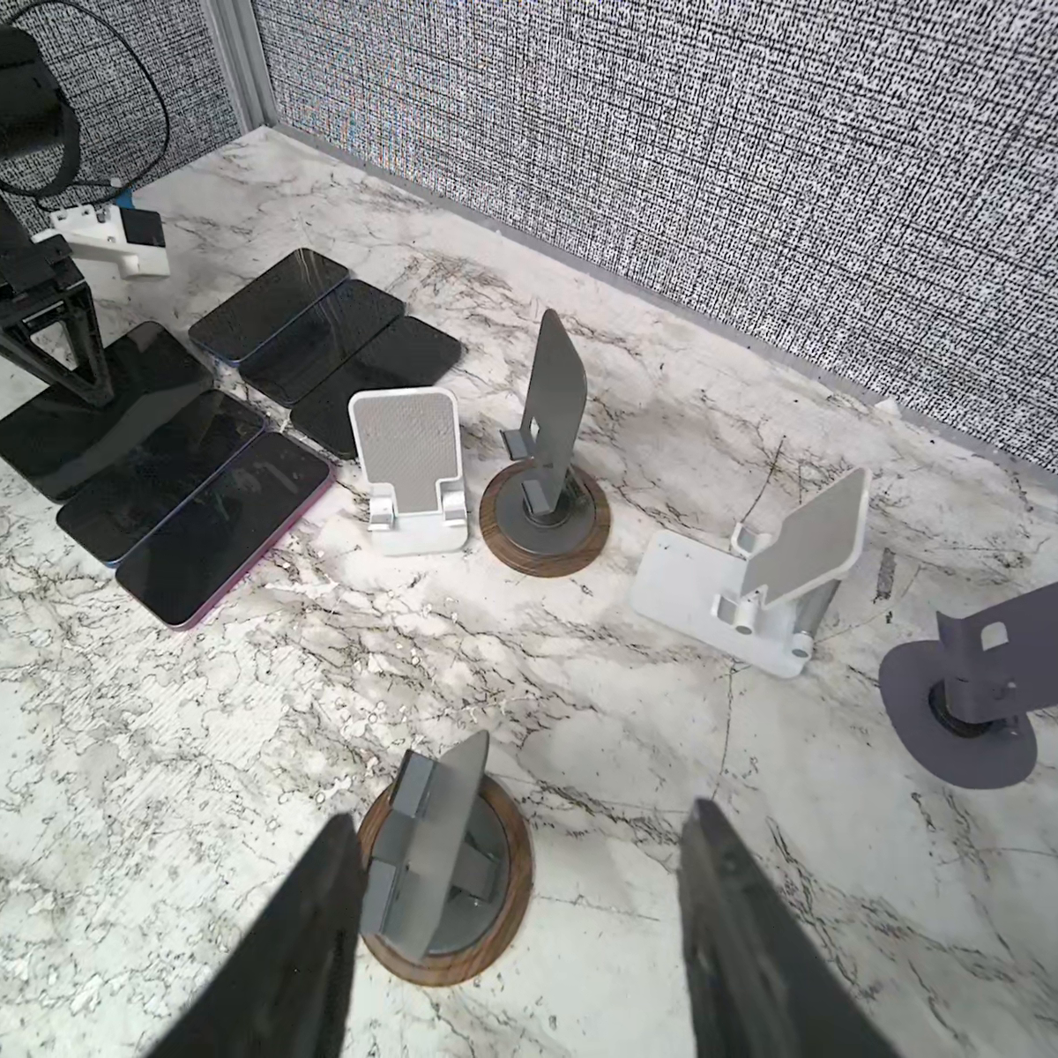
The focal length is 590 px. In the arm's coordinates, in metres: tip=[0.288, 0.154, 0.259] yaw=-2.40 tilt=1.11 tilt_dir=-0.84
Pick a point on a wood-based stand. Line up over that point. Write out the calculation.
Wood-based stand: pixel (447, 880)
Going straight down, the gripper lands at: (481, 937)
Offset right in the picture ≈ -0.012 m
Offset up in the picture ≈ 0.007 m
Picture right, in the arm's axes = (cos(yaw), sin(yaw)) = (cos(-2.40), sin(-2.40)) = (-0.737, -0.675)
Picture up, in the arm's axes = (-sin(yaw), cos(yaw)) = (0.675, -0.737)
Move = offset right × picture right + offset up × picture up = -0.012 × (-0.737, -0.675) + 0.007 × (0.675, -0.737) = (0.014, 0.003) m
New position = tip + move = (0.288, 0.154) + (0.014, 0.003) = (0.302, 0.157) m
Distance to move = √(0.014² + 0.003²) = 0.014 m
Lined up already (within 0.02 m)? 0.014 < 0.02, so yes
